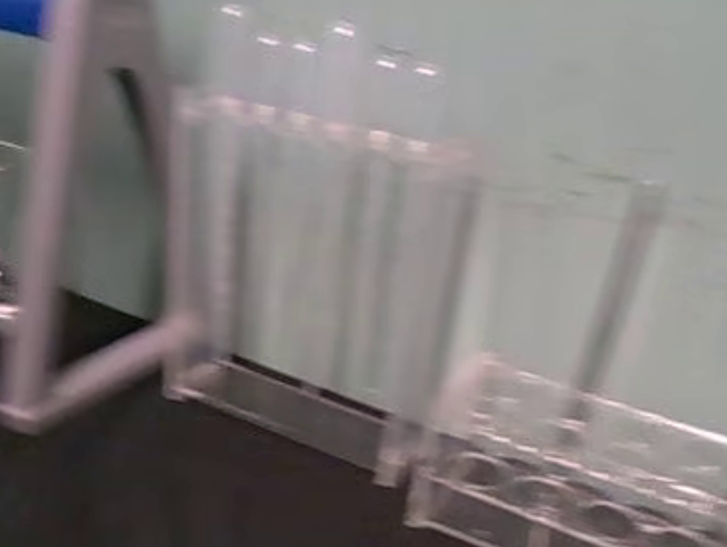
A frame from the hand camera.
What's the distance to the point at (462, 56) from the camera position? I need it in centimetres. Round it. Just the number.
42
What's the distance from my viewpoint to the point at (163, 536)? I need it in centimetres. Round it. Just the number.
37
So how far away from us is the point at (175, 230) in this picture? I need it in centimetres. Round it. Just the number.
45
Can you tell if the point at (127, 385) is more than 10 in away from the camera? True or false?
true
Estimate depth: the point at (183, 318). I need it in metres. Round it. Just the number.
0.48
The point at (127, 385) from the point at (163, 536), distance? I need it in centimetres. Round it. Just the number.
15
